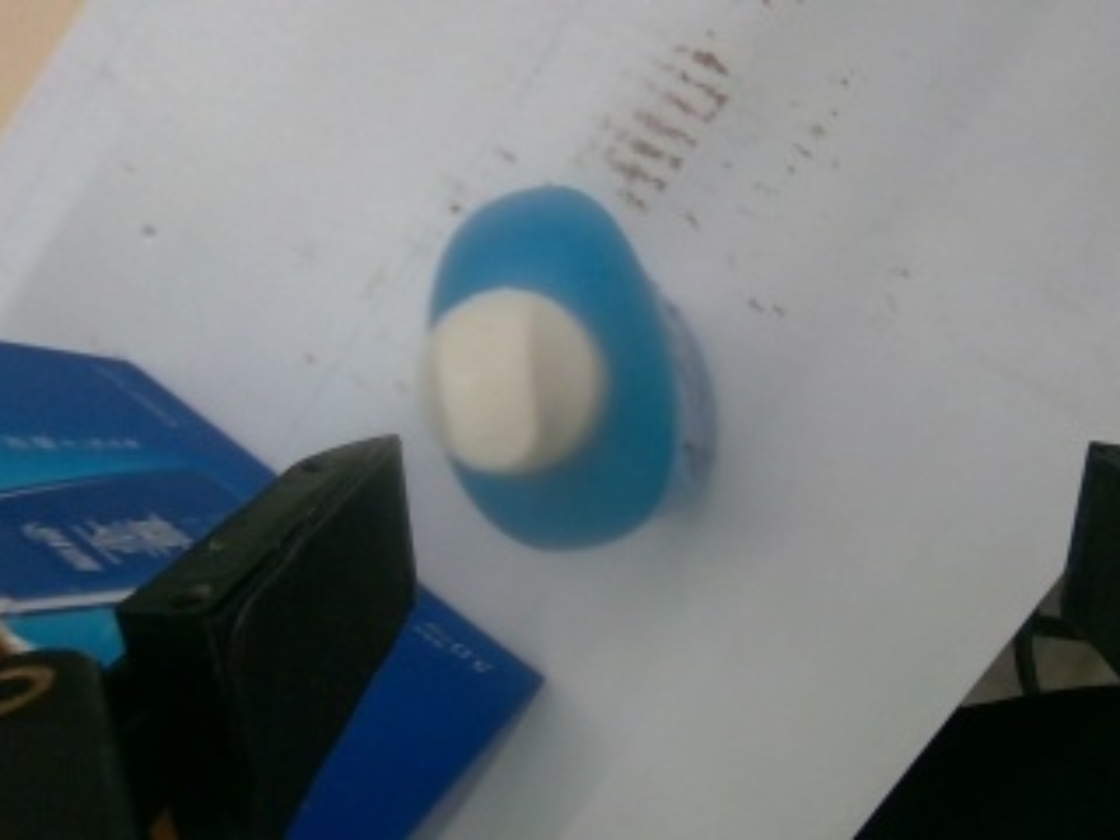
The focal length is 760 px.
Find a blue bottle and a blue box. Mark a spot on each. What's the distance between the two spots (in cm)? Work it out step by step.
Blue bottle: pixel (565, 372), depth ≈ 12.9 cm
Blue box: pixel (75, 481), depth ≈ 23.9 cm
Offset across the image ≈ 17.2 cm
Depth offset = 23.9 − 12.9 = 11.0 cm
Total distance = √(offset across the image² + depth offset²) = √(17.2² + 11.0²) = 20.4 cm
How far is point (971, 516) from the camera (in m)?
0.302
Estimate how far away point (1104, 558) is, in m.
0.088
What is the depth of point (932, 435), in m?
0.304
